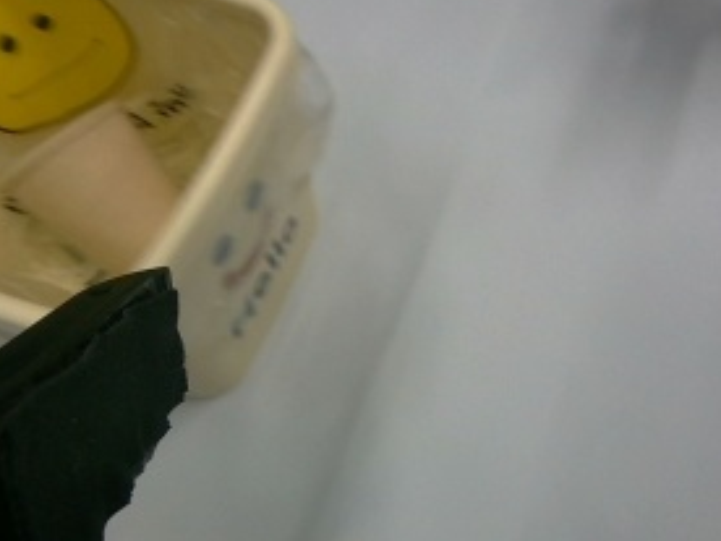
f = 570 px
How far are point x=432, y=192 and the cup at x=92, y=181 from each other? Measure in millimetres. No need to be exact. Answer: 192 millimetres
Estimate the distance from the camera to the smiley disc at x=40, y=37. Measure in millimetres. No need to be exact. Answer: 290 millimetres
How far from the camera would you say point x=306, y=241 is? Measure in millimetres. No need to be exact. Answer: 341 millimetres
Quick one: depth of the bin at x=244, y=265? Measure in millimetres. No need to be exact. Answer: 262 millimetres
